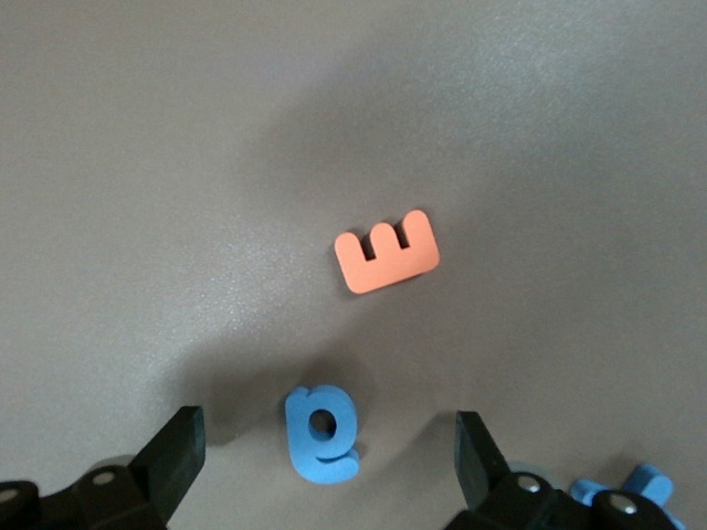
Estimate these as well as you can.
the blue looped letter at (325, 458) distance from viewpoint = 15.0 centimeters
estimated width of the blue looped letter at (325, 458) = 2.4 centimeters
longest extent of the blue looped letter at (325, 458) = 3.4 centimeters
